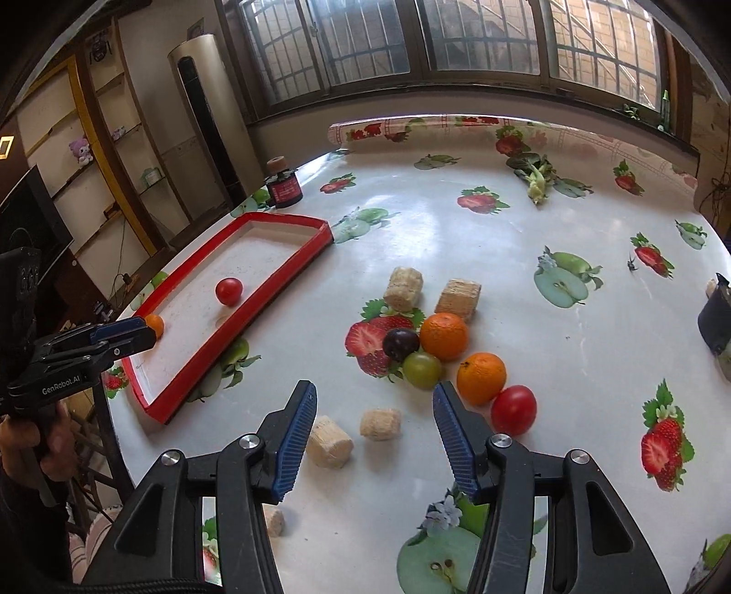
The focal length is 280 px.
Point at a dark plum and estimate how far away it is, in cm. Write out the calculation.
Position in the image: (401, 344)
Edge pixels: (385, 354), (415, 331)
Size in the image = sqrt((415 - 385)^2 + (354 - 331)^2) = 38 px
Actual size ≈ 2.8 cm
Depth = focal length * actual size / size in the image = 280 * 2.8 / 38 = 20.6 cm
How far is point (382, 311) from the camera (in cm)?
25.7
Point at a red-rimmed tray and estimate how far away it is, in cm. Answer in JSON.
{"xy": [288, 220], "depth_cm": 37.6}
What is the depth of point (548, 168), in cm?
36.4
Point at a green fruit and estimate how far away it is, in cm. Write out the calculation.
Position in the image: (421, 369)
Edge pixels: (412, 385), (432, 355)
Size in the image = sqrt((432 - 412)^2 + (385 - 355)^2) = 36 px
Actual size ≈ 2.6 cm
Depth = focal length * actual size / size in the image = 280 * 2.6 / 36 = 20.2 cm
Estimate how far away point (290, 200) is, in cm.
46.8
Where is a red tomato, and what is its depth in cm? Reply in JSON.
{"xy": [229, 290], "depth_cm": 29.3}
